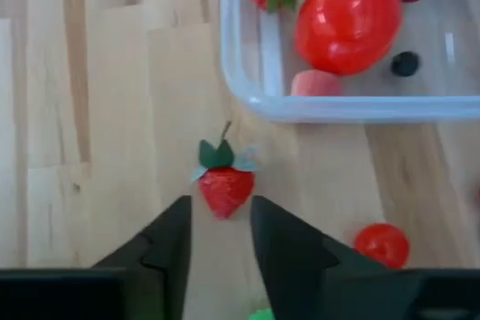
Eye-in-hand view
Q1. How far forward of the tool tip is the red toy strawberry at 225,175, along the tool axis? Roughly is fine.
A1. About 2 inches along the axis.

